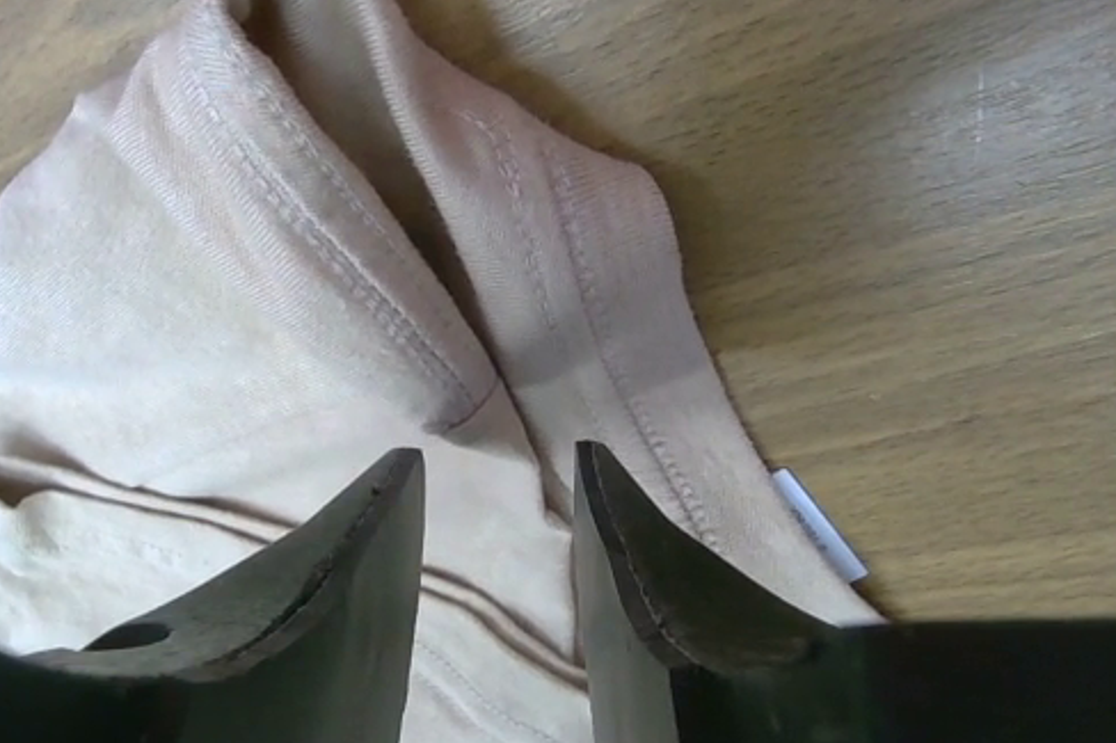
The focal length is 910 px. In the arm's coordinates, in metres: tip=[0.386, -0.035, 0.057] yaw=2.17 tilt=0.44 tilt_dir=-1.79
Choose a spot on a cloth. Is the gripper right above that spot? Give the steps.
Cloth: at (291, 254)
Going straight down, the gripper lands at: (519, 422)
Offset right in the picture ~ -0.028 m
Offset up in the picture ~ 0.037 m
Picture right, in the arm's axes = (cos(yaw), sin(yaw)) = (cos(2.17), sin(2.17)) = (-0.564, 0.826)
Picture up, in the arm's axes = (-sin(yaw), cos(yaw)) = (-0.826, -0.564)
Move = offset right * picture right + offset up * picture up = -0.028 * (-0.564, 0.826) + 0.037 * (-0.826, -0.564) = (-0.015, -0.044) m
Goal = tip + move = (0.386, -0.035) + (-0.015, -0.044) = (0.371, -0.079) m
Length of the move = sqrt((-0.015)**2 + (-0.044)**2) = 0.046 m
Lined up (within 0.02 m)? 0.046 >= 0.02, so no
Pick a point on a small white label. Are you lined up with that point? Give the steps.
Small white label: at (822, 533)
Going straight down, the gripper lands at: (519, 422)
Offset right in the picture ~ 0.055 m
Offset up in the picture ~ -0.028 m
Picture right, in the arm's axes = (cos(yaw), sin(yaw)) = (cos(2.17), sin(2.17)) = (-0.564, 0.826)
Picture up, in the arm's axes = (-sin(yaw), cos(yaw)) = (-0.826, -0.564)
Move = offset right * picture right + offset up * picture up = 0.055 * (-0.564, 0.826) + (-0.028) * (-0.826, -0.564) = (-0.008, 0.061) m
Goal = tip + move = (0.386, -0.035) + (-0.008, 0.061) = (0.378, 0.026) m
Length of the move = sqrt((-0.008)**2 + 0.061**2) = 0.062 m
Lined up (within 0.02 m)? 0.062 >= 0.02, so no
